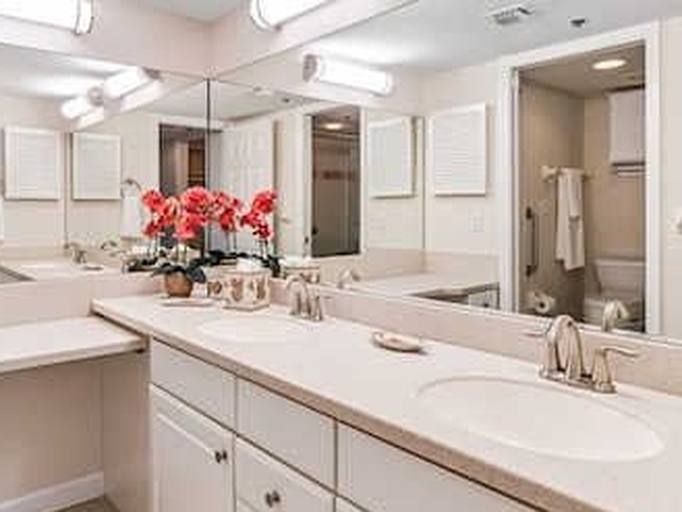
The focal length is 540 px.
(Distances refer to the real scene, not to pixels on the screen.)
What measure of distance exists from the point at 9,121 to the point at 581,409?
6.97ft

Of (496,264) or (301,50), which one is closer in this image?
(496,264)

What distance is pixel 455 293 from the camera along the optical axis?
1727mm

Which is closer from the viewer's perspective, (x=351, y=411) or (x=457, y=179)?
(x=351, y=411)

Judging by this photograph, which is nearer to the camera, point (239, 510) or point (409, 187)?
point (239, 510)

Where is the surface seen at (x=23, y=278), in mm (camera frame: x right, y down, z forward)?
(-1261, 87, 2020)

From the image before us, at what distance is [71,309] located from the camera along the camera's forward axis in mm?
2134

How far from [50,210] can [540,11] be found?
6.29ft

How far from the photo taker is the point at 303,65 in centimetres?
212

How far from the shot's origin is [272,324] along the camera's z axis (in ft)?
6.41

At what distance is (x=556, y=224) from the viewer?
149 cm

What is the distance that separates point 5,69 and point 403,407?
6.36ft

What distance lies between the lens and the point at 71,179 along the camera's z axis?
216cm

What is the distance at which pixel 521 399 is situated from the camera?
131 centimetres

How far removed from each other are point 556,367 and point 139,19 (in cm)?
215

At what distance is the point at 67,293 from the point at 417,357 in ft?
4.83

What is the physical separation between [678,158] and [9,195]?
2185 mm

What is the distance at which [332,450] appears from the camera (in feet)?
3.86

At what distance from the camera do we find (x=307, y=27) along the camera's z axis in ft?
6.81

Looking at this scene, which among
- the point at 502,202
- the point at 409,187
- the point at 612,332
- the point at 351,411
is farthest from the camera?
the point at 409,187

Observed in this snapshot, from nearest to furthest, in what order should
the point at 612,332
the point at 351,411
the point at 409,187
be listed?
the point at 351,411
the point at 612,332
the point at 409,187

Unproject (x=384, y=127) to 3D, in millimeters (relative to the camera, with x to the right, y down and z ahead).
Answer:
(148, -470, 1926)

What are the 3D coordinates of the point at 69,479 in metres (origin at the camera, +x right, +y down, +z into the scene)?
(-1.15, 0.93, 2.24)
